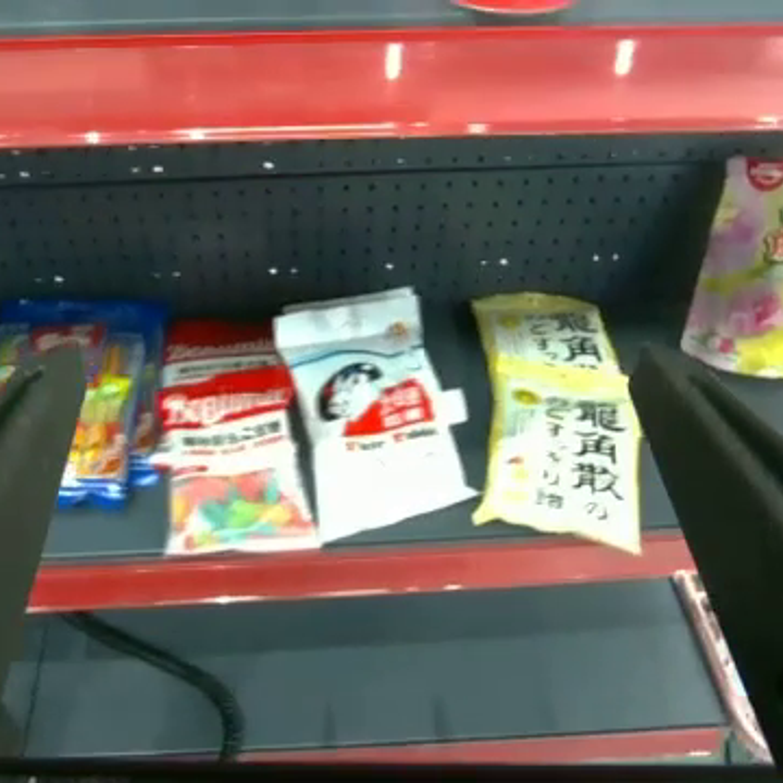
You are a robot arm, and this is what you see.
1. If a tape measure were stretched from the white pouch at <357, 403> to the yellow pouch at <564, 414>, which way would it unroll in the image, left or right?
Right.
2. If you edit the photo so the yellow pouch at <564, 414> and the white pouch at <357, 403> trade places, would the yellow pouch at <564, 414> then be on the left or right of the white pouch at <357, 403>?
Left.
